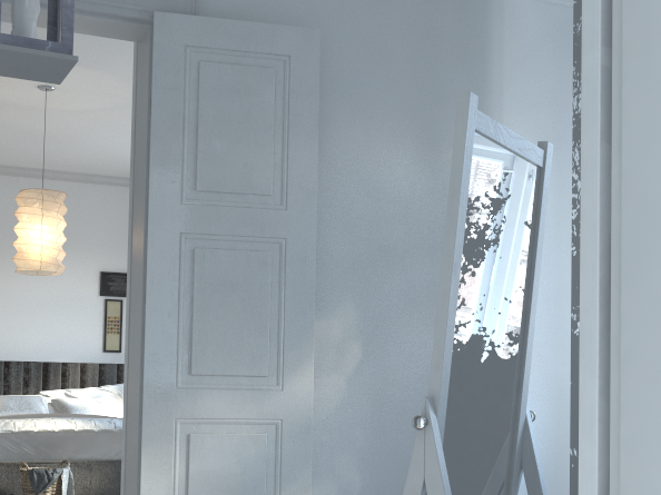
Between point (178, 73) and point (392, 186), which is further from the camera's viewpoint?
point (392, 186)

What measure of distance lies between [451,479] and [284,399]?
1.92 meters

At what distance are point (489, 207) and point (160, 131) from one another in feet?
6.80

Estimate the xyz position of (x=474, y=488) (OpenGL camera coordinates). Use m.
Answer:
(0.31, -0.52, -2.09)

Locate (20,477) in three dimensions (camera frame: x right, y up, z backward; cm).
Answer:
(-217, -161, -676)

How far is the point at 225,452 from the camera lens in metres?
3.77

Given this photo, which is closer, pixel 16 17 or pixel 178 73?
pixel 16 17

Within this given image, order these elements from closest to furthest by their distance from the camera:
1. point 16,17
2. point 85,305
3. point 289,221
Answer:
point 16,17, point 289,221, point 85,305

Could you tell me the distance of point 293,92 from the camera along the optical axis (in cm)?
402

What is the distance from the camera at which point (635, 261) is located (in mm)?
1240

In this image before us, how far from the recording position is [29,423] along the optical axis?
6.91 metres

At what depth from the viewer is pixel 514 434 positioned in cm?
227

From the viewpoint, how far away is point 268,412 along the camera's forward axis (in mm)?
3829

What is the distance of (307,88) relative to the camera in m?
4.04

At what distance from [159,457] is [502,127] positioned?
217cm

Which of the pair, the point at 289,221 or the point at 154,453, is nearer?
the point at 154,453

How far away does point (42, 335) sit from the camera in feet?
29.7

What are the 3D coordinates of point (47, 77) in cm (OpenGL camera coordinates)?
(-74, 44, -263)

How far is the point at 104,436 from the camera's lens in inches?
277

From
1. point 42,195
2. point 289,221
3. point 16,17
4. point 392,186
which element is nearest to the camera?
point 16,17

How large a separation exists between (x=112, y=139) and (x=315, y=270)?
4468 mm

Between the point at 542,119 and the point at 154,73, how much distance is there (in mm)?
1854

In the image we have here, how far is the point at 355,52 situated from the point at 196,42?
744 mm
